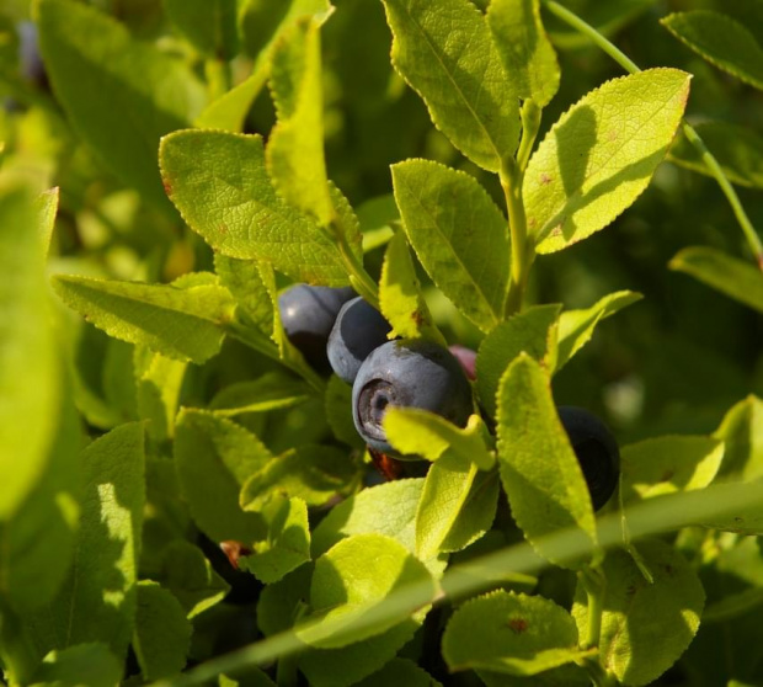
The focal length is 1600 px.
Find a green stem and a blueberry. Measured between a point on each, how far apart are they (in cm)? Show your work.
Green stem: pixel (516, 237), depth ≈ 11.0 cm
Blueberry: pixel (407, 387), depth ≈ 10.3 cm
Gap across the image ≈ 1.3 cm
Depth gap = 11.0 − 10.3 = 0.7 cm
Distance = √(gap across the image² + depth gap²) = √(1.3² + 0.7²) = 1.5 cm
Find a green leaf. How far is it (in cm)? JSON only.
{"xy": [101, 550], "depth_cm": 10.3}
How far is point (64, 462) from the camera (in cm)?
8.9
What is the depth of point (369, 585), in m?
0.102
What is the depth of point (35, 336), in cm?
7.7
